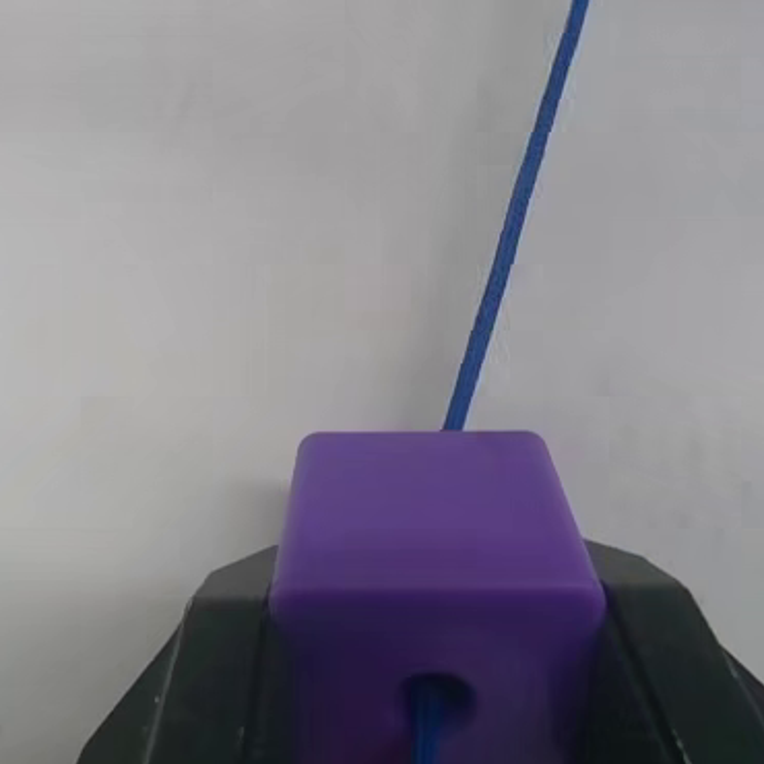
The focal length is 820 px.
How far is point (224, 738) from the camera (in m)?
0.062
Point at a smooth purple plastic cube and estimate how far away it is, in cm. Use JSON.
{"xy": [436, 610], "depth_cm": 7.2}
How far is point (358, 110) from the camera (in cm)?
14.0
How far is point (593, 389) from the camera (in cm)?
11.7
